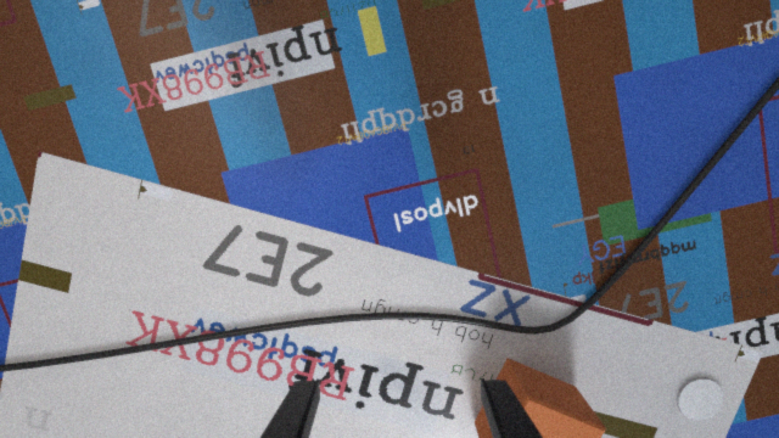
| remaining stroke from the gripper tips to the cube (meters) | 0.032 |
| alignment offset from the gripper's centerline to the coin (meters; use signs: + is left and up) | (-0.141, -0.041) |
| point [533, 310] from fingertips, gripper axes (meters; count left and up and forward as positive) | (-0.061, 0.002, 0.067) |
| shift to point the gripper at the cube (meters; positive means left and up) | (-0.059, -0.024) |
